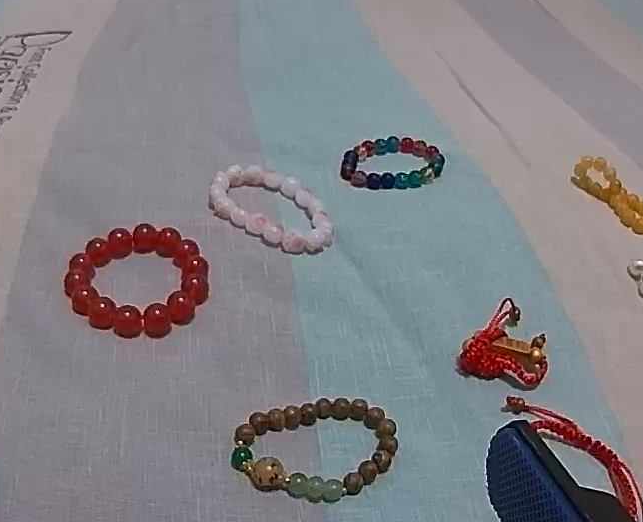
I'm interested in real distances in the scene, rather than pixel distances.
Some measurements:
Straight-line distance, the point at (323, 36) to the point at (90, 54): 23.6 cm.
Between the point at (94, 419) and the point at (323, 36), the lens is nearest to the point at (94, 419).
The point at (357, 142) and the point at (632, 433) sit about 26.6 cm from each other.
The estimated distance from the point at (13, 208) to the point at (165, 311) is 13.5 cm.
